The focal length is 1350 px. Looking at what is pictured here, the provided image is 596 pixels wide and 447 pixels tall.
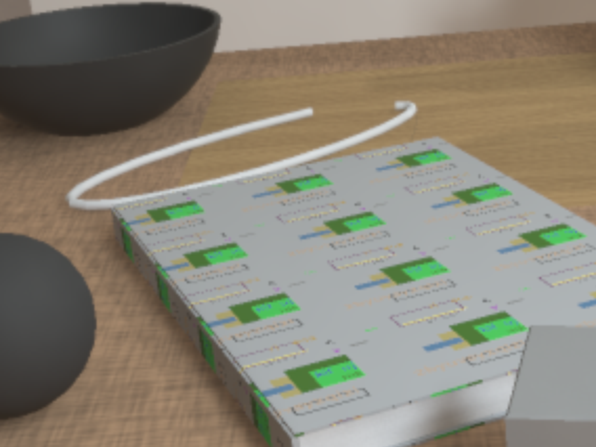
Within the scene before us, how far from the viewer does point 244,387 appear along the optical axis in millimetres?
388

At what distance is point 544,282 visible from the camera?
16.60 inches

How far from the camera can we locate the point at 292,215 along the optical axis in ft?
1.65

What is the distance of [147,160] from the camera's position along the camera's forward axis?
0.62 m

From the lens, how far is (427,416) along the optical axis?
1.201 ft

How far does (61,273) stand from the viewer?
39.4 cm
